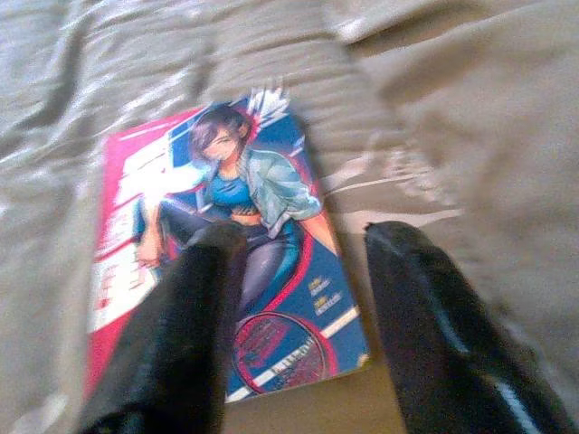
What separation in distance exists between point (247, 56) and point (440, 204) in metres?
0.199

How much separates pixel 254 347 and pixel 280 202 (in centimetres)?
7.7

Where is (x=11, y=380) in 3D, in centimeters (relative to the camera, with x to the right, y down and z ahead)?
(-14.2, 8.5, 18.4)

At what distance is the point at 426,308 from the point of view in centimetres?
6.5

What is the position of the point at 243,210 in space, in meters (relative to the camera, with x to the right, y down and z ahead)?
(-0.024, -0.003, 0.199)

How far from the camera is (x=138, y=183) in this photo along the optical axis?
0.731 ft

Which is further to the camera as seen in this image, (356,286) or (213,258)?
(356,286)

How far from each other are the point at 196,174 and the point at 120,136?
0.076 meters

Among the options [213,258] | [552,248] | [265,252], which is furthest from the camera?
[265,252]

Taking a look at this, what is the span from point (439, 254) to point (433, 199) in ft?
0.449

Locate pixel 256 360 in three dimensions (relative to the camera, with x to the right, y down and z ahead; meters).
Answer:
(-0.014, 0.065, 0.161)

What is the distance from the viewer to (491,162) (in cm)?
16.9

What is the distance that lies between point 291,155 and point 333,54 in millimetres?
117

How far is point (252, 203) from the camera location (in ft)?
0.659

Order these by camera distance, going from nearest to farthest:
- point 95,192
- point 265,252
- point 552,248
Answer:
point 552,248
point 265,252
point 95,192

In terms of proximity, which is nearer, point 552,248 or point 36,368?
point 552,248

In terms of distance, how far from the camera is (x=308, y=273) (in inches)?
6.96

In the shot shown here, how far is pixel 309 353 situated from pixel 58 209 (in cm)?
19.2

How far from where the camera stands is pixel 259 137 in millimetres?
225

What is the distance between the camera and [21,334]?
196mm

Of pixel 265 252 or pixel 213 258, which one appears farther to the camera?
pixel 265 252

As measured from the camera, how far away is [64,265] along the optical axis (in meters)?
0.215

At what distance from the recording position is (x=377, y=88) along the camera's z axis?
24.7 centimetres
